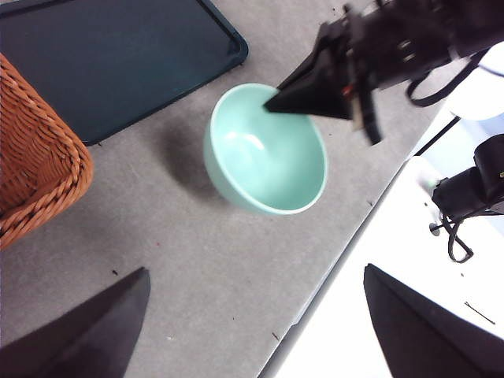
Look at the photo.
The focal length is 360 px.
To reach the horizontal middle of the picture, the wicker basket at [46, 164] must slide right.
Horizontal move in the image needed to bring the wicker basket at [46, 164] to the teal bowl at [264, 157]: right.
